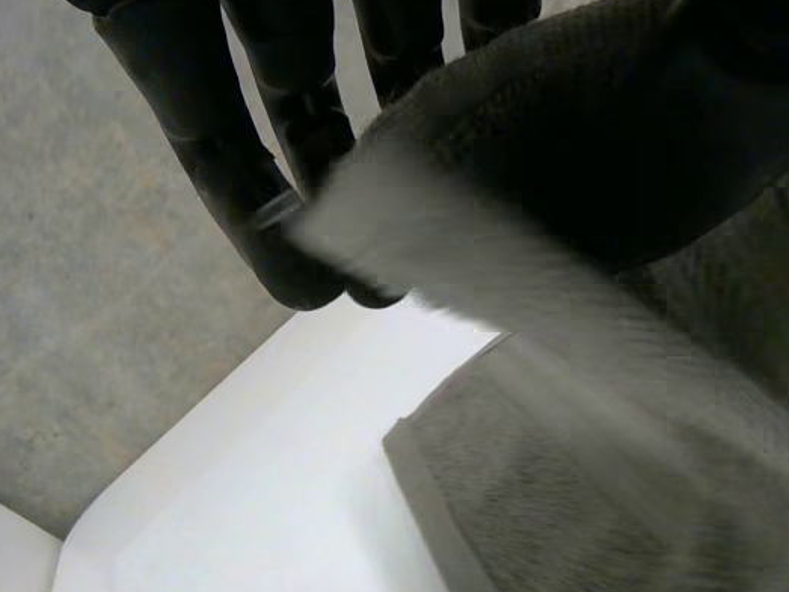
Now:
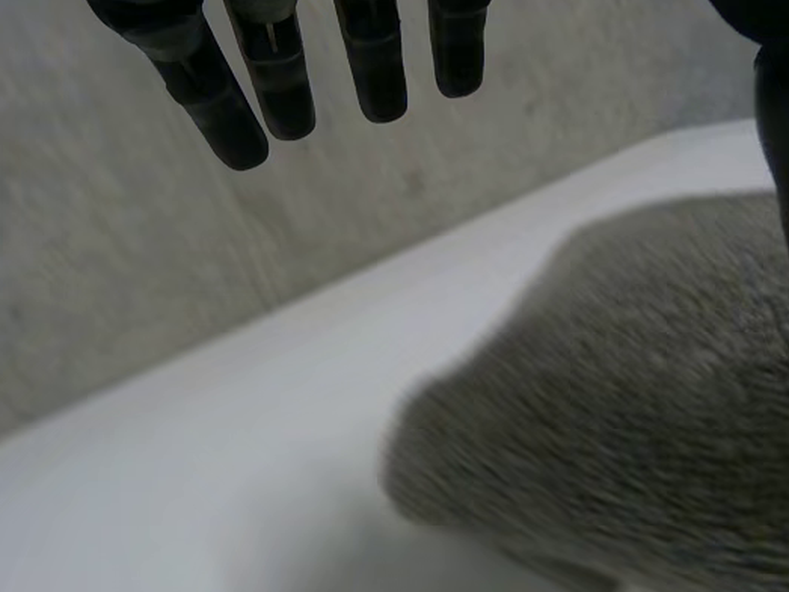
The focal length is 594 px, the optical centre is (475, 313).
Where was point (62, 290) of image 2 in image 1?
[214, 288]
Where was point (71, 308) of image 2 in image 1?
[224, 304]
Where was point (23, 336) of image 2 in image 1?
[189, 335]
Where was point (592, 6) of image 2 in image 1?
out of view
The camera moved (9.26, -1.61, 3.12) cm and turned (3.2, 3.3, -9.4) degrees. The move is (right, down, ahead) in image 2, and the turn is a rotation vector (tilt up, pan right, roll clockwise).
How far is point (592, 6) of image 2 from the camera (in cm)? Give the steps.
Same point in image 1: out of view, so can't triangulate
Depth ≈ 76.1 cm
